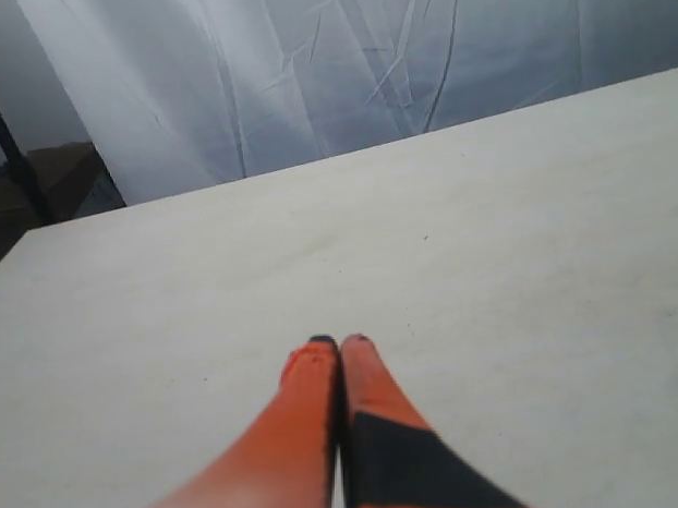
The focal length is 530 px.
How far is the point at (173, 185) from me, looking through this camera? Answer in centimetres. 81.3 cm from the camera.
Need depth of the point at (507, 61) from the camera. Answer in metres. It's roughly 0.774 m from the lens.
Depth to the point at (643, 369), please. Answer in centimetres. Somewhere near 32.6 cm.
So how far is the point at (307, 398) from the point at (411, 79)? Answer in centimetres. Looks like 75.8 cm.
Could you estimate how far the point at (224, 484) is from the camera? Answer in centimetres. Looks like 6.5 cm.
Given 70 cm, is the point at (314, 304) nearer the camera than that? Yes.
